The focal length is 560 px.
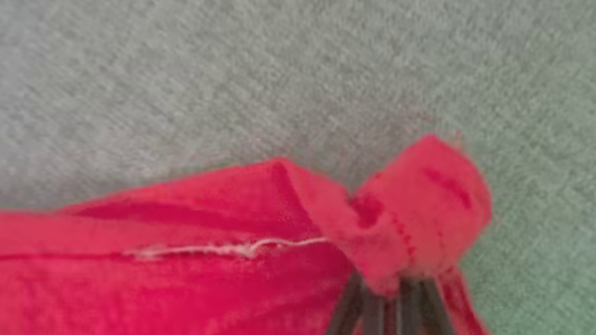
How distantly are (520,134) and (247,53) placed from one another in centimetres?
6.1

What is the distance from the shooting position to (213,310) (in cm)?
11.7

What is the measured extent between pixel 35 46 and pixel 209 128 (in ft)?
0.143

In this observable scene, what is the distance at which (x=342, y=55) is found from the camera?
119 millimetres

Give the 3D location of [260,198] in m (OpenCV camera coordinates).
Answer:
(-0.007, 0.006, 0.116)

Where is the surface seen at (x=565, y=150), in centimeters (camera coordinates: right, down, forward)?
(5.6, -0.4, 11.0)

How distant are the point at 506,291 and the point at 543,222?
1.7 cm

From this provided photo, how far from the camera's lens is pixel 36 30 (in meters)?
0.132

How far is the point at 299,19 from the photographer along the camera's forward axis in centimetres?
12.1

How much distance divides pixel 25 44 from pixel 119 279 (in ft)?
0.186

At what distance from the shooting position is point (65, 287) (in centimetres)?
12.1

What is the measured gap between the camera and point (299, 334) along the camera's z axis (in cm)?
11.3

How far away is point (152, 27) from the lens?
12.7 cm

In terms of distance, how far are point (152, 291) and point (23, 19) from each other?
0.220 ft

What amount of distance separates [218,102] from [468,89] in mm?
54

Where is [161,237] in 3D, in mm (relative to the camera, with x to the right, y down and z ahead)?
(-27, 14, 119)

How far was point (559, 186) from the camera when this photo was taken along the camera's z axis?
0.110 metres

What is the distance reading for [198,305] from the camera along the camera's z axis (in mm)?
117
